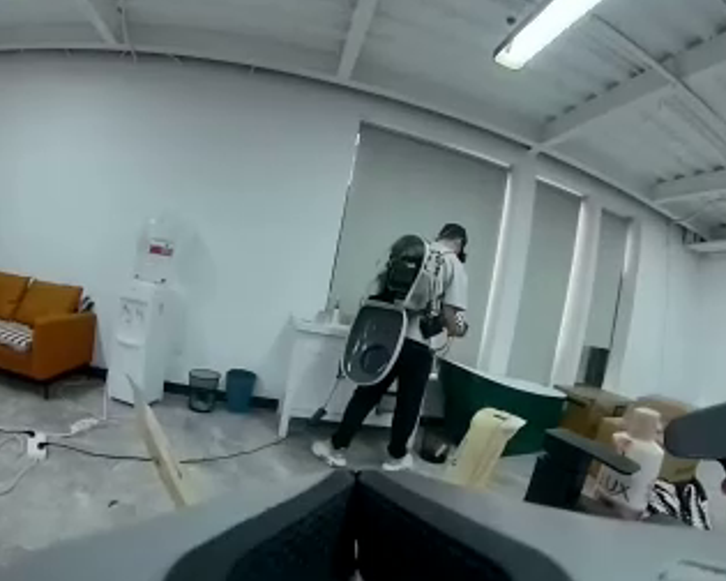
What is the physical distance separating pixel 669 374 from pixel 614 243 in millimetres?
1961

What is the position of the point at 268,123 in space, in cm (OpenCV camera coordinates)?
(-76.0, -136.7, 263.5)

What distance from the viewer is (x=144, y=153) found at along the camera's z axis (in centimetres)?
240.0

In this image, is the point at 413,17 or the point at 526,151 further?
the point at 526,151

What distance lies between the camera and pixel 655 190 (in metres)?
3.26

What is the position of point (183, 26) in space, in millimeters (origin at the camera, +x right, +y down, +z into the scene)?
(-1416, -2131, 2222)

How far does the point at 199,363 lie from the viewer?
2.51 metres

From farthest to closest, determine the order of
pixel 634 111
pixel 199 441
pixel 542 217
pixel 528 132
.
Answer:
pixel 542 217
pixel 528 132
pixel 634 111
pixel 199 441

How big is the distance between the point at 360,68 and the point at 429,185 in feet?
3.85

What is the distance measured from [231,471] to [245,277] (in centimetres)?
144.7

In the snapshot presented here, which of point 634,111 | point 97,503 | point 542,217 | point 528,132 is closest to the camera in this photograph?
point 97,503

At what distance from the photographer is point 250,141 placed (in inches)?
102.52

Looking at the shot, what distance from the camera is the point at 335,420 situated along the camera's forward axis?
2.33 meters

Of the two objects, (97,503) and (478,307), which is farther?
(478,307)

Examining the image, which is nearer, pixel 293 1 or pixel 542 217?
pixel 293 1

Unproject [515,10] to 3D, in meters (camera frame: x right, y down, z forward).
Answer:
(0.934, -1.720, 1.719)

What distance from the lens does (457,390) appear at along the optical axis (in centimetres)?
260.4

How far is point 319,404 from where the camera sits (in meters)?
2.29

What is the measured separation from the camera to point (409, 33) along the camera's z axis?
84.75 inches

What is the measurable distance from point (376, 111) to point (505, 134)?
1.18m

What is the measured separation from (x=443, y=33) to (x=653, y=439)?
2.65m

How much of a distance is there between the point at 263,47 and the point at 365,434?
123.29 inches

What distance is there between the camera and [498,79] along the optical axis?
246.2cm
